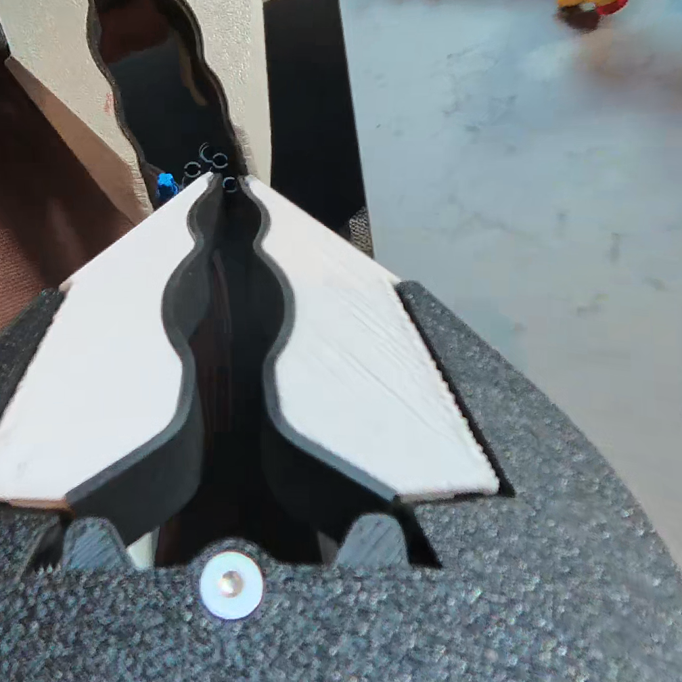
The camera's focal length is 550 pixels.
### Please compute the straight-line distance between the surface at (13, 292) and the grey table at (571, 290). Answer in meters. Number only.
0.166

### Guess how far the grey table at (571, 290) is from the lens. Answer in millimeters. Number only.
151

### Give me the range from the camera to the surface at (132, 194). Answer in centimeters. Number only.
13.4

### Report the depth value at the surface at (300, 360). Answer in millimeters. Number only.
84

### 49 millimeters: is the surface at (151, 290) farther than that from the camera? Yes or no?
Yes.

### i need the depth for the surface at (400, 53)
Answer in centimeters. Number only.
17.7

